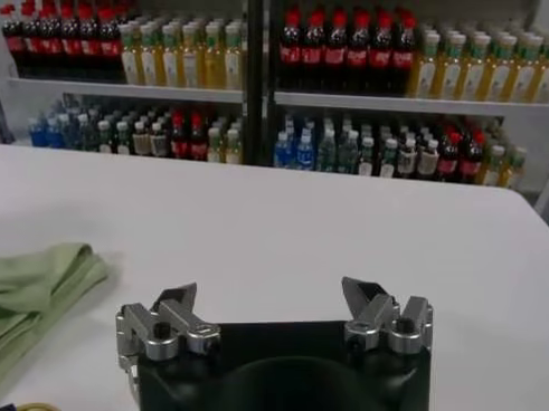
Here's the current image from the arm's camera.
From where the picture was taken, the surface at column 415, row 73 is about 120 centimetres away.
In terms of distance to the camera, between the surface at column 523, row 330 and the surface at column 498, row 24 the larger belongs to the surface at column 498, row 24.
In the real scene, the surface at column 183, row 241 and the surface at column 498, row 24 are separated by 151 centimetres, point to point.
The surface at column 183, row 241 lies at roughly 43 centimetres from the camera.
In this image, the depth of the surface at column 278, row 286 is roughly 38 centimetres.
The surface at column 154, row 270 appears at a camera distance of 39 centimetres.
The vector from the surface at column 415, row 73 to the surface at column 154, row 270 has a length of 111 centimetres.
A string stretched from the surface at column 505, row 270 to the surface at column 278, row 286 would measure 25 centimetres.
